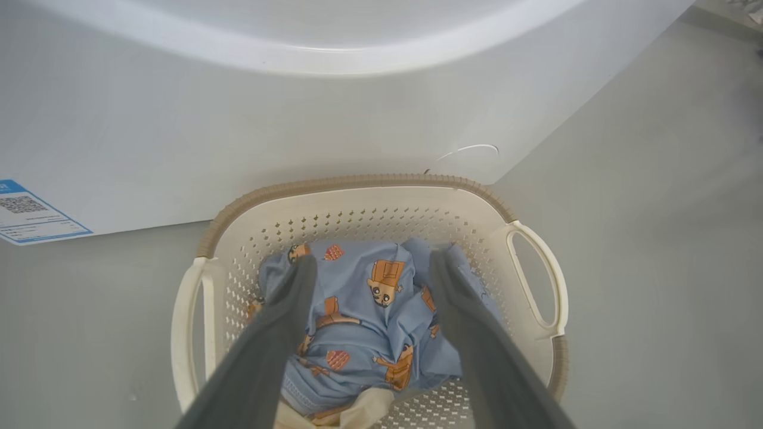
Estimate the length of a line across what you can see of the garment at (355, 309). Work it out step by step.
True span ≈ 13.0 cm
Edges: (340, 240), (372, 387)
Apparent span = √((372 − 340)² + (387 − 240)²) = 150 px
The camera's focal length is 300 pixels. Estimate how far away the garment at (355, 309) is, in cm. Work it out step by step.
Distance = focal length × true span / apparent span = 300 × 13.0 / 150 = 26.0 cm
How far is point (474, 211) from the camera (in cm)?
30.5
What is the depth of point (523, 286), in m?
0.276
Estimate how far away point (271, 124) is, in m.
0.213
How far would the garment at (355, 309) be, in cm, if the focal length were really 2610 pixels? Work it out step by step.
Distance = focal length × true span / apparent span = 2610 × 13.0 / 150 = 226.2 cm
